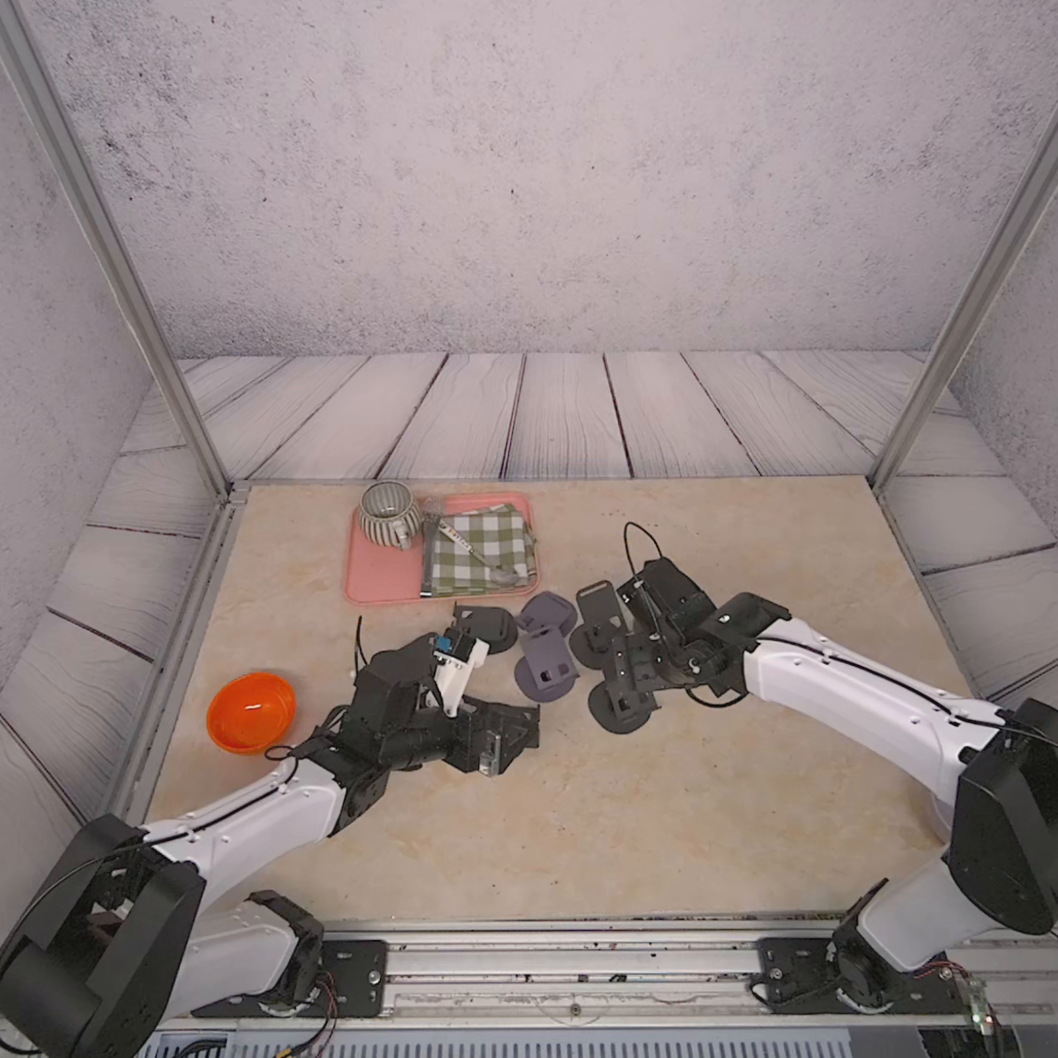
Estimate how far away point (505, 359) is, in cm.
109.4
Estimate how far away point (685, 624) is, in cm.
66.2
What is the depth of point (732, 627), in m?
0.606
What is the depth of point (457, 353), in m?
1.085
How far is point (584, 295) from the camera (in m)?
1.014
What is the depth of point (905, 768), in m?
0.501
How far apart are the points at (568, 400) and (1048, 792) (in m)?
0.831
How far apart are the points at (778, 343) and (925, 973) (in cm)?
82.8
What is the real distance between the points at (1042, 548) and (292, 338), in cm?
108.1
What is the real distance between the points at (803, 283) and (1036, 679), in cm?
61.8
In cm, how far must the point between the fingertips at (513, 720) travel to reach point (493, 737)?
10.3
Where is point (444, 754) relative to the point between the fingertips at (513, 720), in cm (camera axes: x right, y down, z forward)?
-7.5, 1.2, -8.7
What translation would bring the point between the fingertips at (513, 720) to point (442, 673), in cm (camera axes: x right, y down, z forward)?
-7.9, -6.9, -6.4
